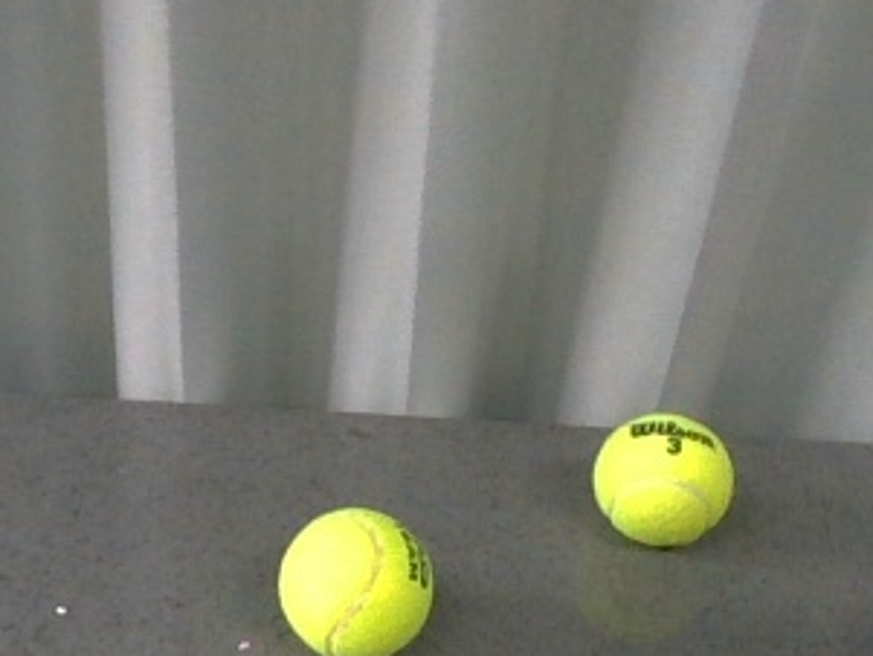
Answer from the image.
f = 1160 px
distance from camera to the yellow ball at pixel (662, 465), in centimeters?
Roughly 57.5 centimeters.

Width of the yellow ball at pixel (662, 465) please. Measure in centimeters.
Roughly 6.6 centimeters.

